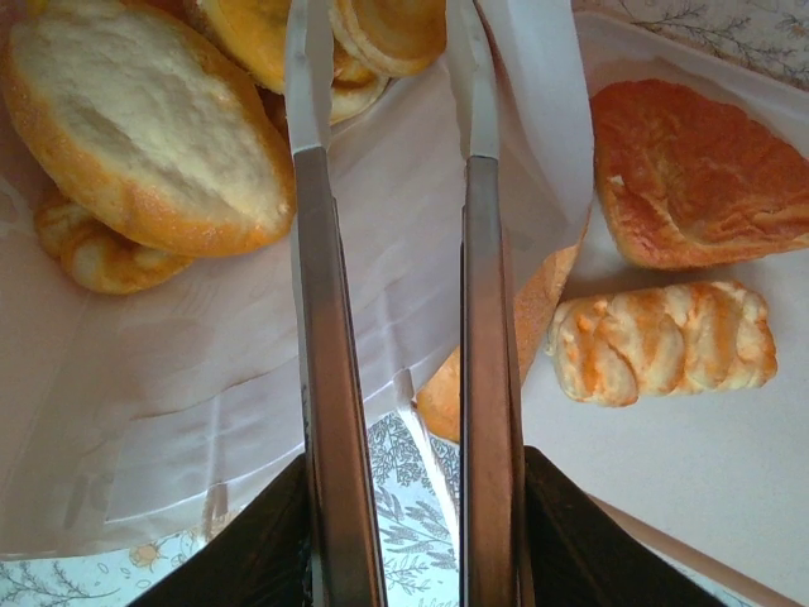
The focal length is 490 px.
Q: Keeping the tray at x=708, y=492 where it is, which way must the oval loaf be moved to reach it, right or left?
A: right
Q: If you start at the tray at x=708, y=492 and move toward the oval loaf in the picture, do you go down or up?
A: up
